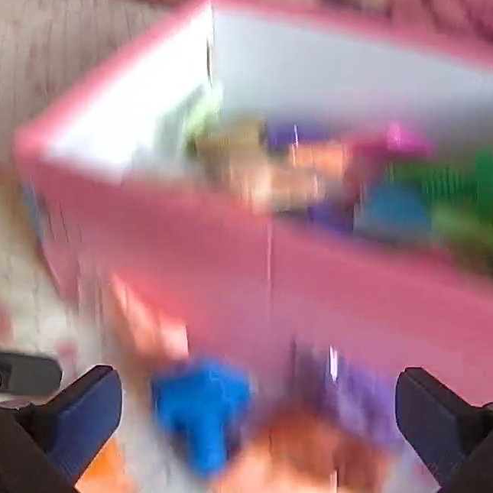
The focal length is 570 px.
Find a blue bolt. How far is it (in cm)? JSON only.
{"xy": [202, 403], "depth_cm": 24.1}
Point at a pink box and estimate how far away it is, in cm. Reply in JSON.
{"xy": [332, 303], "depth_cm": 21.9}
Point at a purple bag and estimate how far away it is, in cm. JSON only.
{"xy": [348, 388], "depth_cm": 23.9}
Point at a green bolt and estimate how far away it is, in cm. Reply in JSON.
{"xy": [470, 181], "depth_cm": 31.6}
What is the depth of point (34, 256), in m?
0.34
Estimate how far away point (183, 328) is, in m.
0.26
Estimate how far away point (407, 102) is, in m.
0.36
